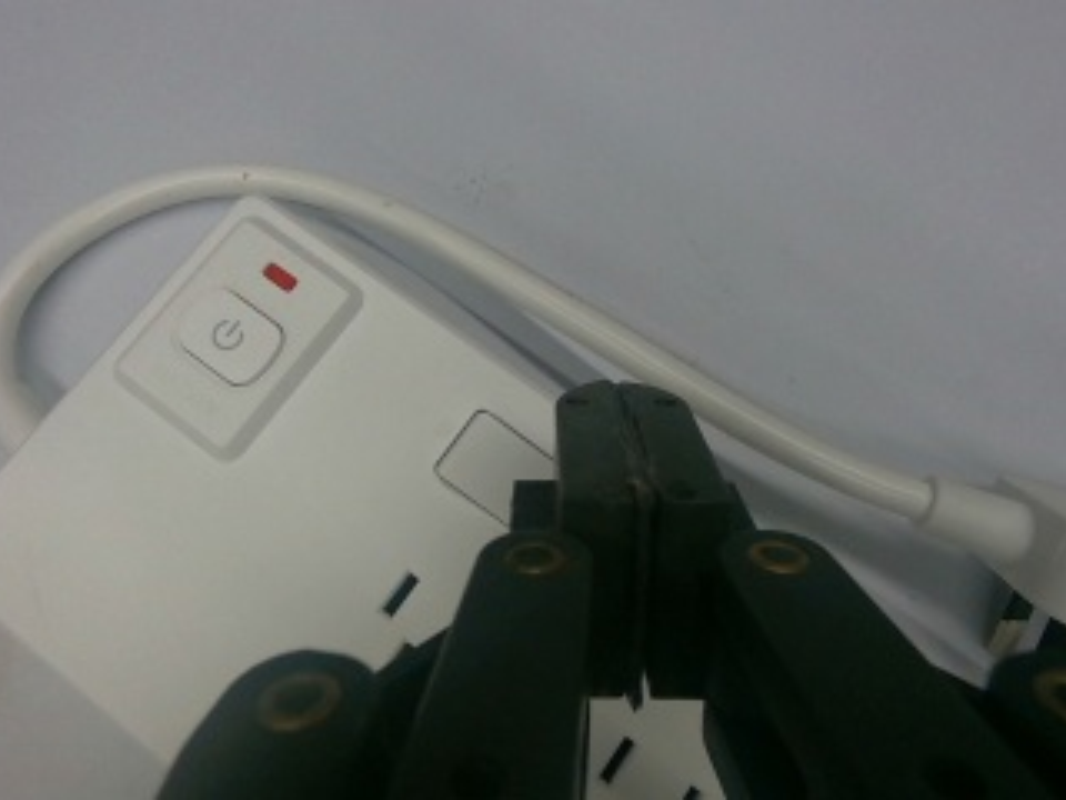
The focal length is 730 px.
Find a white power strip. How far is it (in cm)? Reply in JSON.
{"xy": [274, 458], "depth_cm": 12.3}
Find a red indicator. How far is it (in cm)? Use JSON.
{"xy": [274, 275], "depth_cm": 12.8}
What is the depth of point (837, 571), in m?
0.069
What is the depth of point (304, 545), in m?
0.119
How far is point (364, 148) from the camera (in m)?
0.164
